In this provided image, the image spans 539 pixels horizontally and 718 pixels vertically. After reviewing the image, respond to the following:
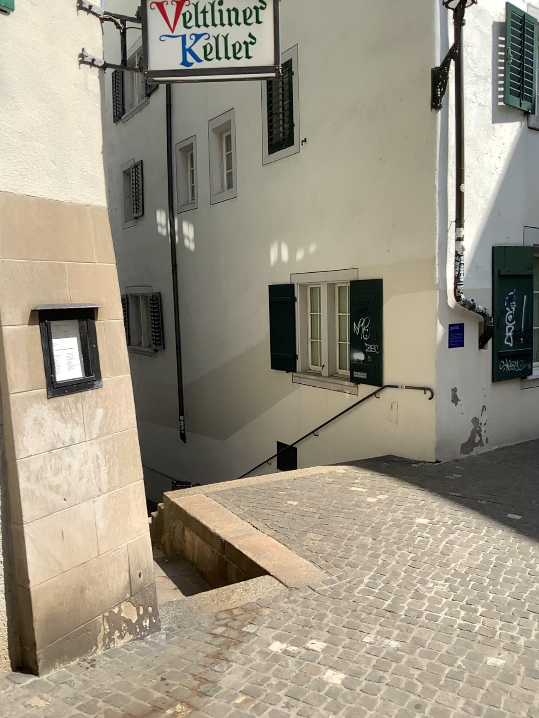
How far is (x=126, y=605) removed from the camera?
323 cm

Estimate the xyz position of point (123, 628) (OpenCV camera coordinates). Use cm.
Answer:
(-78, 145, 319)

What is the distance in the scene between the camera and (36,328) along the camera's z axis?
2824mm

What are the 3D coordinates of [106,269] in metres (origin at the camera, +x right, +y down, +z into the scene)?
(-0.88, -0.47, 3.20)

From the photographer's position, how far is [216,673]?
2902mm

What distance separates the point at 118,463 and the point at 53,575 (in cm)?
63

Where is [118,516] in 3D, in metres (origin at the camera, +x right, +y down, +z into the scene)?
(-0.82, 0.85, 3.21)

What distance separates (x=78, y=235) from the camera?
3045 millimetres

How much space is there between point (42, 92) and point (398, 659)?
328cm

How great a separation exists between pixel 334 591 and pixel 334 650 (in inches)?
29.1

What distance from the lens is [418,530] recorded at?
476 centimetres

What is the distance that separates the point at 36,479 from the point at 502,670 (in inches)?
95.7

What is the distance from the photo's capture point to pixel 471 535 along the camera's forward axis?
15.1ft

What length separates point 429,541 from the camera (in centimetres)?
452

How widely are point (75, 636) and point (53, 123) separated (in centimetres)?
253

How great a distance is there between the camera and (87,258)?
309 centimetres

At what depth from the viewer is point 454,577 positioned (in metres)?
3.91

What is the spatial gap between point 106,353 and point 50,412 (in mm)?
466
